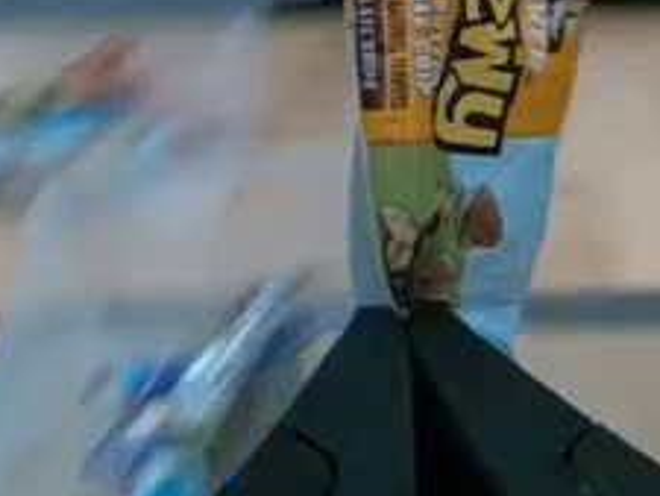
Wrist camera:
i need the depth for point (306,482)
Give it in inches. 2.6
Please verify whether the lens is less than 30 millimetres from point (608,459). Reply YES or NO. NO
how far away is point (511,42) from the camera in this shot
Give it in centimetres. 10.6
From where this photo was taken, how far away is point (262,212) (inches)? 20.2
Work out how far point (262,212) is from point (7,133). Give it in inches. 5.9
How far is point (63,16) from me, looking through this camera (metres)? 0.729
